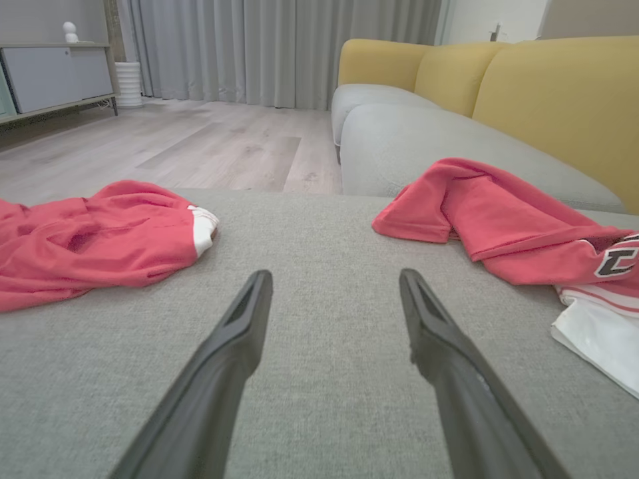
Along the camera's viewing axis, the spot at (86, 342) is 20.3 centimetres out.
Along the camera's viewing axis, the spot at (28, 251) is 24.3 centimetres out.
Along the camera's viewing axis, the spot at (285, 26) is 333.3 centimetres out.
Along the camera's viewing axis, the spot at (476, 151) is 76.4 centimetres out.
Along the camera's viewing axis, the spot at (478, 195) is 30.5 centimetres out.
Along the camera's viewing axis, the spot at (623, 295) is 23.0 centimetres out.
